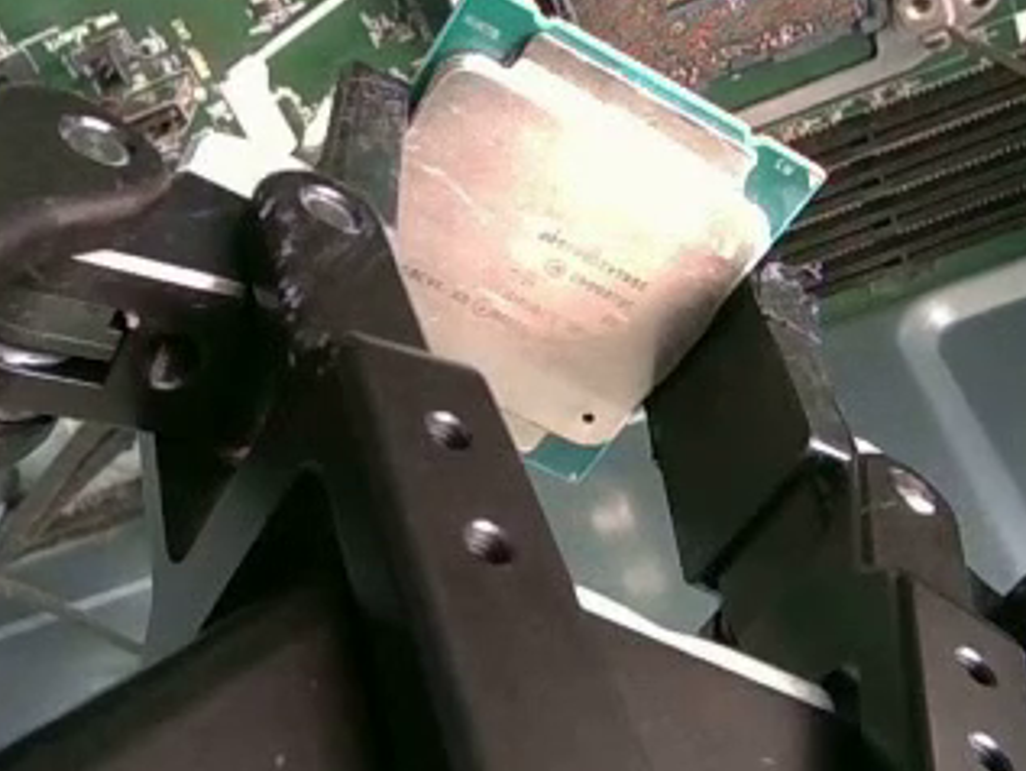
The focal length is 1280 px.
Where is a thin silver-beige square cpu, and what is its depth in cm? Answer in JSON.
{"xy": [587, 225], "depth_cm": 14.2}
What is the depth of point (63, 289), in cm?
10.6
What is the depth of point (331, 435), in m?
0.091
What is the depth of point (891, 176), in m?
0.267
